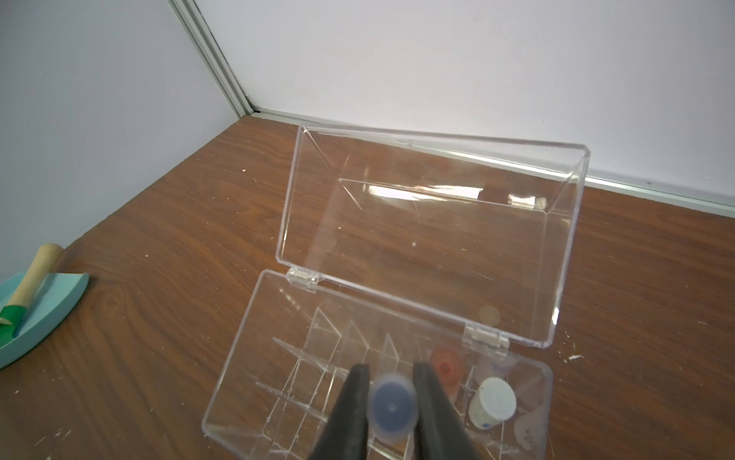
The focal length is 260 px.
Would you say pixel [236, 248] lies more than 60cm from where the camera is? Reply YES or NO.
NO.
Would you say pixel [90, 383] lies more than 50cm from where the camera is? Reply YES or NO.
NO.
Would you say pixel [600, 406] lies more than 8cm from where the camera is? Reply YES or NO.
YES.
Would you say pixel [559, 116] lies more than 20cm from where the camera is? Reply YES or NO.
YES.
